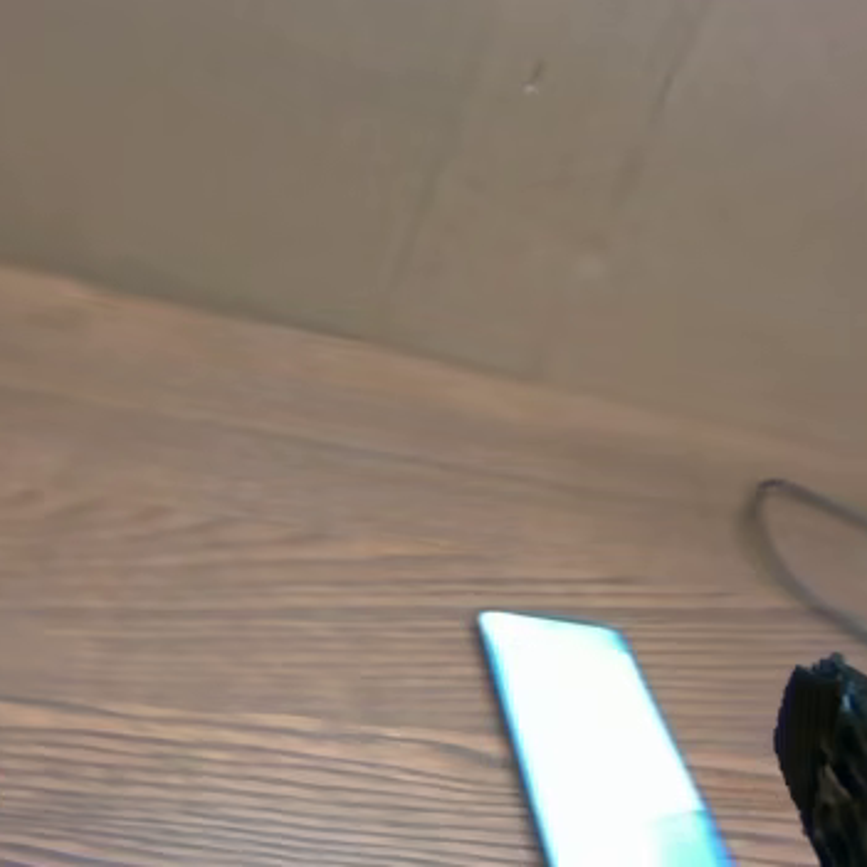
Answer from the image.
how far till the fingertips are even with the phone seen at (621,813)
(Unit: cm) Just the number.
13.8
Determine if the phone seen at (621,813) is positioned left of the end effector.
No.
